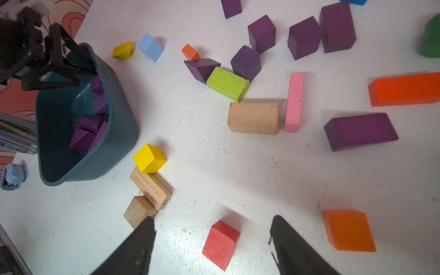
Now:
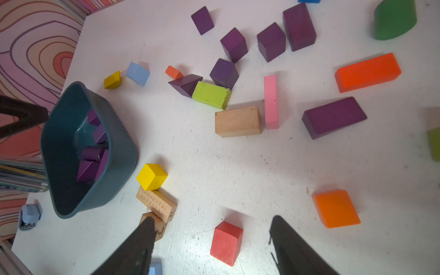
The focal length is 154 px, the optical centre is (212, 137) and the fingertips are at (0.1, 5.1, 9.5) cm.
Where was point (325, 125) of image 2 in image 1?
[350, 138]
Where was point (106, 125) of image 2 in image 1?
[110, 96]
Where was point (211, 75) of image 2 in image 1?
[232, 62]
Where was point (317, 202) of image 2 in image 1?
[327, 219]
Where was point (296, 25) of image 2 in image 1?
[335, 24]
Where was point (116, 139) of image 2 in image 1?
[117, 113]
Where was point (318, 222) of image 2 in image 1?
[325, 241]
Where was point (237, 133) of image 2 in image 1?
[250, 129]
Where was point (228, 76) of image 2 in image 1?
[250, 67]
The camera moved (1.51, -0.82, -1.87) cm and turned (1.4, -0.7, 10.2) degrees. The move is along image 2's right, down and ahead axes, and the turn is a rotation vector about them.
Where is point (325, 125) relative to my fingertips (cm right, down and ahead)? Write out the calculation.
Match in image 1: (350, 138)
Lens distortion: small
Corrected for the turn = (350, 138) rotated by (-1.4, 0.7, -10.2) degrees = (352, 117)
Shift in x = 352 - 325 = 27 px
Pixels from centre = 352 - 212 = 140 px
Depth = (focal length * move right - pixels from centre * move ahead) / shift = (154 * 1.51 - 140 * (-1.87)) / 27 = (232.54 - (-261.8)) / 27 = 494.34 / 27 = 18.3 cm
Right of the camera = (x - centre x) * depth / focal length = (325 - 212) * 18.3 / 154 = 13.4 cm
Down from the camera = (y - centre y) * depth / focal length = (125 - 137) * 18.3 / 154 = -1.4 cm
From the fingertips = (right, down, depth) - fingertips = (13.4, -1.4, 18.3) - (0.1, 5.1, 9.5) = (13.3, -6.5, 8.8) cm
Is that point where the fingertips would close? no
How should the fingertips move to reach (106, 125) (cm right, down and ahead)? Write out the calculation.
Match in image 1: (110, 96)
Lens distortion: small
Corrected for the turn = (110, 96) rotated by (-1.4, 0.7, -10.2) degrees = (108, 119)
Shift in y = 119 - 125 = -6 px, too small to triangulate
Depth ~ 26.2 cm
Right of the camera = (x - centre x) * depth / focal length = (106 - 212) * 26.2 / 154 = -18.0 cm
Down from the camera = (y - centre y) * depth / focal length = (125 - 137) * 26.2 / 154 = -2.0 cm
From the fingertips = (right, down, depth) - fingertips = (-18.0, -2.0, 26.2) - (0.1, 5.1, 9.5) = (-18.1, -7.1, 16.7) cm
Is that point where the fingertips would close? no
